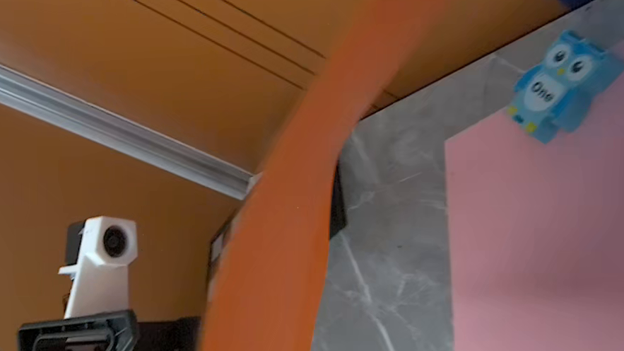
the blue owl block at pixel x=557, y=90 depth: 34 cm
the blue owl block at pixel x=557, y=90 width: 5 cm
